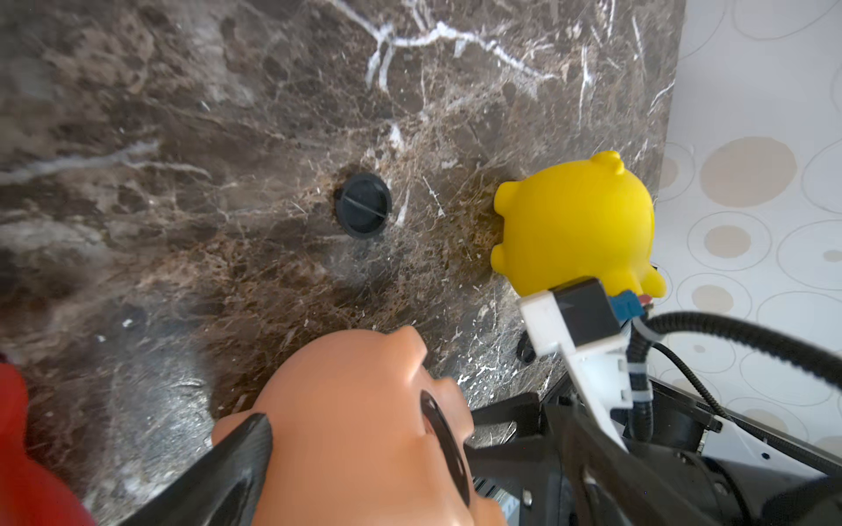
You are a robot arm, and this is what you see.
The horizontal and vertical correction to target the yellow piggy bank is 10.7 cm right and 2.6 cm up.
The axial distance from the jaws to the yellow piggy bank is 12.6 cm.
